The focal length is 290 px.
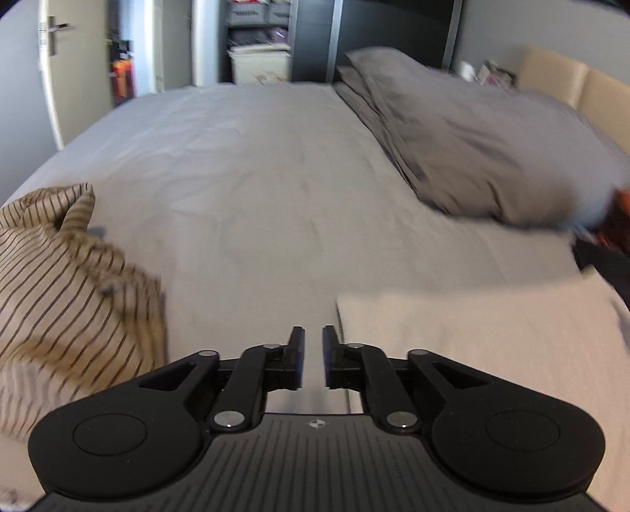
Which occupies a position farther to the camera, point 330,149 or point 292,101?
point 292,101

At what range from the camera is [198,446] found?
0.156ft

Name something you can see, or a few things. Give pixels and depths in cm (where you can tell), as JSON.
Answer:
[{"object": "cream knit garment", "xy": [472, 338], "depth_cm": 25.6}, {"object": "grey bed sheet", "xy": [244, 177], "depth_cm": 46.1}, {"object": "tan striped shirt", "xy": [63, 284]}, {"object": "grey pillow", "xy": [464, 146], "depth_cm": 48.5}]

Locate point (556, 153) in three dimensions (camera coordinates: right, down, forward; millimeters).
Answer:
(516, -228, 443)

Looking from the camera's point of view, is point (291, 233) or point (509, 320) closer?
point (509, 320)

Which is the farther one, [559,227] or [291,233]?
[559,227]

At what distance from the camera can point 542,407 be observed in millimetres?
50

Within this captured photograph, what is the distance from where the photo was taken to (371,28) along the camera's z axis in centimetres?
164.1

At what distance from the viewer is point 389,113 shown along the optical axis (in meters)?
0.640

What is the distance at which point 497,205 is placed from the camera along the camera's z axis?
0.442 metres

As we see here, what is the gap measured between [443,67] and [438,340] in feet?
7.980

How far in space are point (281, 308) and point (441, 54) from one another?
2.460m

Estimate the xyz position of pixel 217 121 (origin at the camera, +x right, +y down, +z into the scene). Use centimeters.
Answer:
(-25.4, -35.4, 66.7)

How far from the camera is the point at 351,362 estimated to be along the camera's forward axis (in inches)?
3.84

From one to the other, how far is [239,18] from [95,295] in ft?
7.825

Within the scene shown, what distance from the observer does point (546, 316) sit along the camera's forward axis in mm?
289

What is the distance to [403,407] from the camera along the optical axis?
0.205 ft

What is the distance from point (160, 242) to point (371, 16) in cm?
223.6
